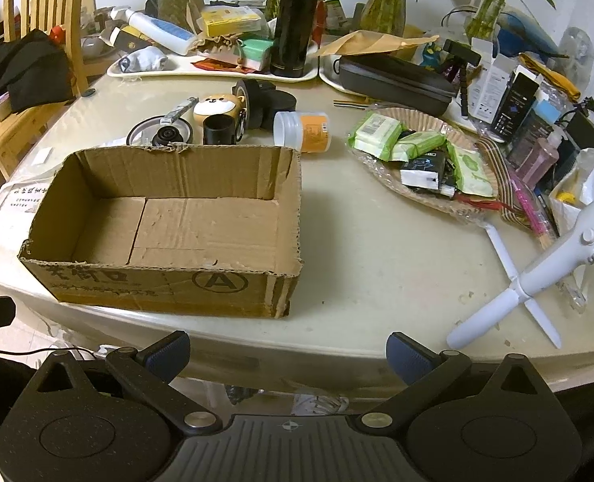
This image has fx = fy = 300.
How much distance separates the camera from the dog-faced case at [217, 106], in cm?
35.0 cm.
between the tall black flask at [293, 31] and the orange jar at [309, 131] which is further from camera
The tall black flask.
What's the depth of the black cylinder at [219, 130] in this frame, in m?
0.317 m.
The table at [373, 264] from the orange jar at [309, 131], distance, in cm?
17.1 cm.
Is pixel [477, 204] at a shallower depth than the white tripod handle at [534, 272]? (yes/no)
No.
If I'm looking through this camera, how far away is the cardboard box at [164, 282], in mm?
191 mm.
